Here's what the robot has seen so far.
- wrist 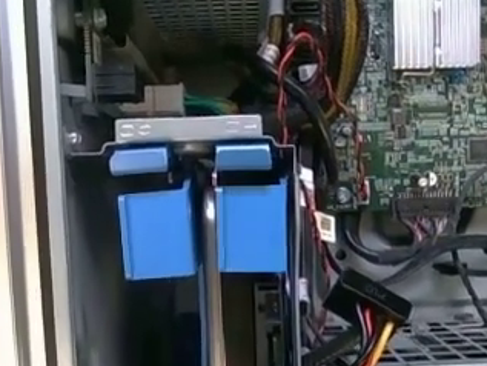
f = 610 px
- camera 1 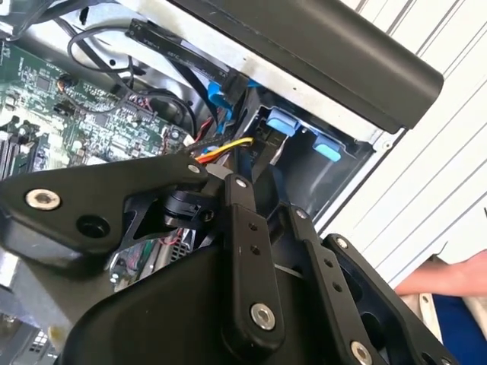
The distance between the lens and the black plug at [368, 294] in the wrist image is 7 inches.
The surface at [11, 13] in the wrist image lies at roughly 14 inches from the camera.
